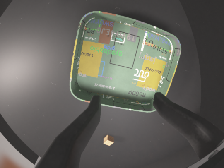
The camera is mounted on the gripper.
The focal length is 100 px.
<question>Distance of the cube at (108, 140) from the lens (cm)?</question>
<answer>30.0 centimetres</answer>
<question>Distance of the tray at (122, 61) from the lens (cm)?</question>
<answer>23.3 centimetres</answer>
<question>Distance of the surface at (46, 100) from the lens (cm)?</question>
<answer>27.1 centimetres</answer>
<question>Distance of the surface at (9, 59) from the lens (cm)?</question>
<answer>21.5 centimetres</answer>
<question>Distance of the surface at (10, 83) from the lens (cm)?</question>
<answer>24.7 centimetres</answer>
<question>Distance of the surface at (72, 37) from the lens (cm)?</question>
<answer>21.1 centimetres</answer>
